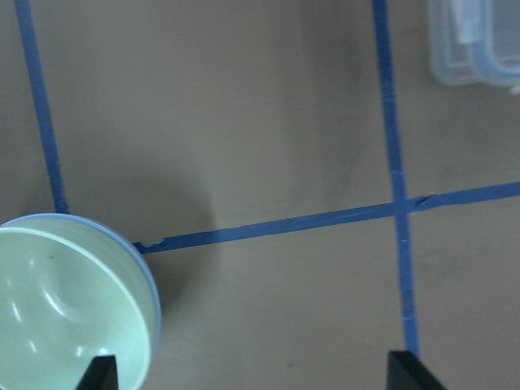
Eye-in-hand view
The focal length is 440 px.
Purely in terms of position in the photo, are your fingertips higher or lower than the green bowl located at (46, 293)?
lower
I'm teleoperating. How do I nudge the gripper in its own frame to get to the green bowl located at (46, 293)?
left by 5.4 inches, down by 1.0 inches and forward by 6.4 inches
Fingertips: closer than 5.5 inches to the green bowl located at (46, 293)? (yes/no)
no
